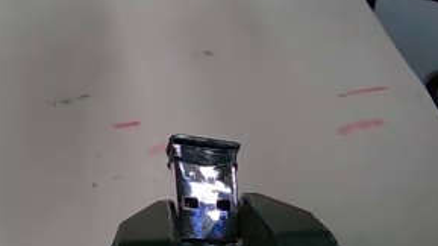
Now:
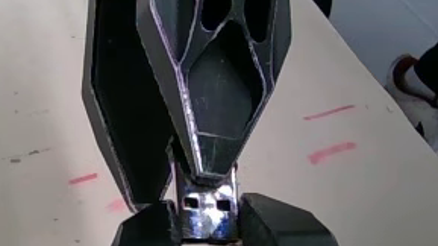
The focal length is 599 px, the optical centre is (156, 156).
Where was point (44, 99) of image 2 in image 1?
[98, 51]
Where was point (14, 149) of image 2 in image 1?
[66, 91]
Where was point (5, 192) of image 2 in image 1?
[55, 127]
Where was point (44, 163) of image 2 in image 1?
[94, 106]
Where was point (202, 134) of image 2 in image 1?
moved
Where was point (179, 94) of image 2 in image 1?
moved
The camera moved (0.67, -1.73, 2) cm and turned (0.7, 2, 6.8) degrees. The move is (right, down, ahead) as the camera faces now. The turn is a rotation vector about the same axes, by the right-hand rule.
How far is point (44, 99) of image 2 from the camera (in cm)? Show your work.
Match in image 1: (98, 51)
Lens distortion: small
Corrected for the turn = (98, 51) rotated by (-0.7, -2, -6.8) degrees = (65, 67)
Parallax in y = 67 - 99 = -32 px
Pixels from centre = 67 - 156 = -89 px
Depth = (focal length * move down - pixels from centre * move ahead) / parallax = (599 * (-1.73) - (-89) * 2) / (-32) = (-1036.27 - (-178)) / (-32) = -858.27 / (-32) = 26.8 cm
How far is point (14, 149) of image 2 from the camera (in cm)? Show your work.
Match in image 1: (66, 91)
Lens distortion: small
Corrected for the turn = (66, 91) rotated by (-0.7, -2, -6.8) degrees = (38, 110)
Parallax in y = 110 - 149 = -39 px
Pixels from centre = 110 - 156 = -46 px
Depth = (focal length * move down - pixels from centre * move ahead) / parallax = (599 * (-1.73) - (-46) * 2) / (-39) = (-1036.27 - (-92)) / (-39) = -944.27 / (-39) = 24.2 cm
